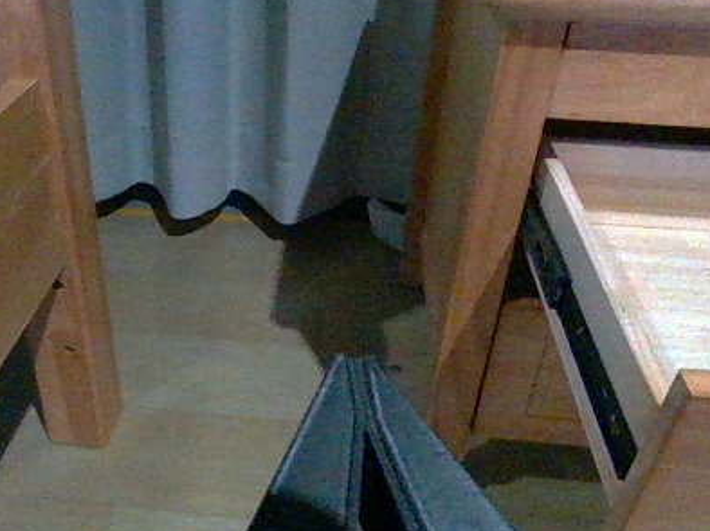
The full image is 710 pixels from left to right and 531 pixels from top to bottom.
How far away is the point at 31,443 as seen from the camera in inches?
27.20

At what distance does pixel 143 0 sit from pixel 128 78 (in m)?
0.105

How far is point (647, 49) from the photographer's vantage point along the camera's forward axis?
0.417m

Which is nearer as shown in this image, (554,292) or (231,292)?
(554,292)

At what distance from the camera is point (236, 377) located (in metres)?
0.802

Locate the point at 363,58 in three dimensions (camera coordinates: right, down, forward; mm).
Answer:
(9, -257, 888)

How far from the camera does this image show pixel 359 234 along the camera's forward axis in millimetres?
1085

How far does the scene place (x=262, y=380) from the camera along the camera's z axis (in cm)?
80.0

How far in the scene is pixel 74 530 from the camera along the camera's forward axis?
0.621m

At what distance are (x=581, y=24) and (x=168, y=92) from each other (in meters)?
0.608

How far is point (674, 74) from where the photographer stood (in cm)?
42.7

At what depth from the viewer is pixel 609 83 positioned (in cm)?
43.1

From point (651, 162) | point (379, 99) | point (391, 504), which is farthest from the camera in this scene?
point (379, 99)

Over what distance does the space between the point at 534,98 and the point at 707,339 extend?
6.49 inches

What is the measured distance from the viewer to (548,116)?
444 mm

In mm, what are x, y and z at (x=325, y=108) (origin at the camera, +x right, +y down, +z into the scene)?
(-39, -201, 916)

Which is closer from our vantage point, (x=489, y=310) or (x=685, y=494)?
(x=685, y=494)

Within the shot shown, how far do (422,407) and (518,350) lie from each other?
245 mm

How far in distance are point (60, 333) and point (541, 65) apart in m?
0.443

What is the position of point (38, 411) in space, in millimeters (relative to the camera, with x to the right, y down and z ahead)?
(-329, 152, 725)

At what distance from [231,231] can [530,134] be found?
0.680 metres

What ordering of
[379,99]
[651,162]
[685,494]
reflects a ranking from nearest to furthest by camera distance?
[685,494], [651,162], [379,99]

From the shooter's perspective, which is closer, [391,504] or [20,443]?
[391,504]
